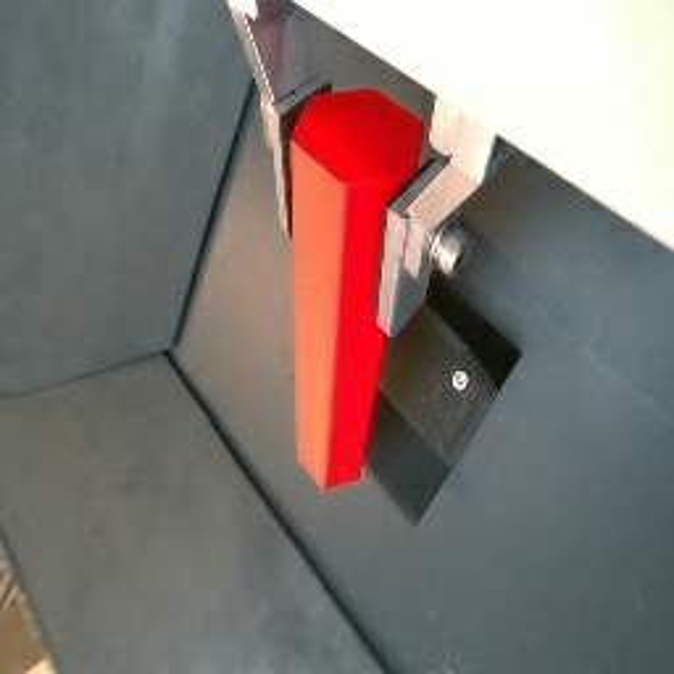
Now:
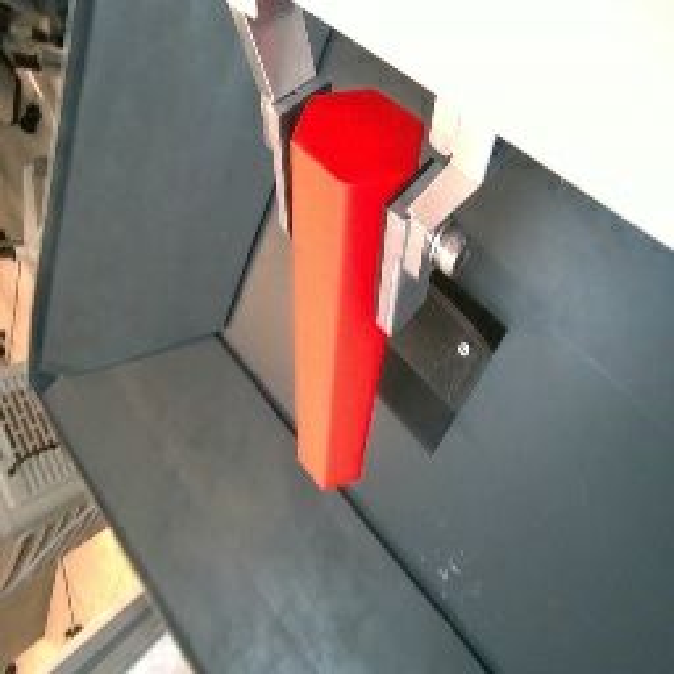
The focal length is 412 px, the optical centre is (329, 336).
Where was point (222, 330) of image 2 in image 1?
[172, 348]
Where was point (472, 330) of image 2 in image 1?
[471, 357]
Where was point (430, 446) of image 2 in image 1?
[415, 513]
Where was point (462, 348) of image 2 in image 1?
[457, 380]
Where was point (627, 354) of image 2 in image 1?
out of view
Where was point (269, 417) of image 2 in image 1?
[223, 457]
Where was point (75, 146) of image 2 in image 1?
out of view
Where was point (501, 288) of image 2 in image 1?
[512, 296]
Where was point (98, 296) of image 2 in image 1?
[18, 305]
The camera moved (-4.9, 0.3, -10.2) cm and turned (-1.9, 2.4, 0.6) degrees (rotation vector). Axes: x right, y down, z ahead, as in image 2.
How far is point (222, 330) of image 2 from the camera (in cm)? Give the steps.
In image 1: (172, 348)
Lens distortion: small
Corrected for the turn = (172, 348) rotated by (1.9, -2.4, -0.6) degrees = (152, 336)
Shift in x = 152 - 222 = -70 px
Pixels from centre = 152 - 329 = -177 px
Depth = (focal length * move right - pixels from centre * move ahead) / shift = (412 * (-4.9) - (-177) * (-10.2)) / (-70) = (-2018.8 - 1805.4) / (-70) = -3824.2 / (-70) = 54.6 cm
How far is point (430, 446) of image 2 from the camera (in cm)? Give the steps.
In image 1: (415, 513)
Lens distortion: small, but non-square pixels can throw off triangulation
Depth ≈ 38.5 cm
